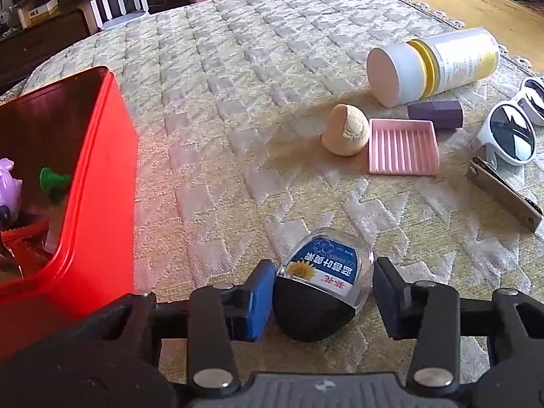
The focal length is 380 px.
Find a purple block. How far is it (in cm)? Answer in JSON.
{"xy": [446, 114], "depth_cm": 24.0}
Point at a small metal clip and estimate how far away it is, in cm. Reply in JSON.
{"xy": [482, 175], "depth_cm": 20.5}
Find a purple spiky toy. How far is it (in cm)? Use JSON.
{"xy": [0, 190], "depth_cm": 17.3}
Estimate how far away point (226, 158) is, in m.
0.241
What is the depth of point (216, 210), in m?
0.208
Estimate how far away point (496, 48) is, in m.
0.270
